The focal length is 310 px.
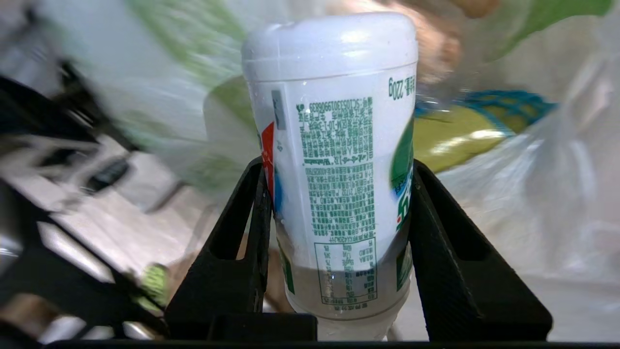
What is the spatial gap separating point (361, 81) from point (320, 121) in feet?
0.041

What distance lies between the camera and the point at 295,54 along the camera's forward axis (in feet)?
0.219

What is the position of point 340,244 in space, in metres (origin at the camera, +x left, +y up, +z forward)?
(-0.007, -0.018, 0.083)

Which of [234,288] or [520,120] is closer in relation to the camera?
[234,288]

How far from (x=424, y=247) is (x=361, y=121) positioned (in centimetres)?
3.9

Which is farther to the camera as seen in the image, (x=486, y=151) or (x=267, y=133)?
(x=486, y=151)

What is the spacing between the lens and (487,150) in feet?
0.677

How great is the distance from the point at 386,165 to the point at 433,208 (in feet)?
0.059

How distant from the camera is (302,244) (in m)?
0.087

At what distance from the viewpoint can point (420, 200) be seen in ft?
0.287

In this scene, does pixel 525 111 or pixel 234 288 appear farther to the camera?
pixel 525 111

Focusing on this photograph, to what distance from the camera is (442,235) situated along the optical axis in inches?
2.94

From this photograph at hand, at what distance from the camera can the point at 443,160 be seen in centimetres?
20.9

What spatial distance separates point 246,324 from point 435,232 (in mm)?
49

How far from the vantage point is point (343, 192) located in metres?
0.078

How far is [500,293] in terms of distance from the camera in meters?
0.061

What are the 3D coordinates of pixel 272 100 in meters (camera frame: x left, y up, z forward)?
(0.010, 0.018, 0.074)
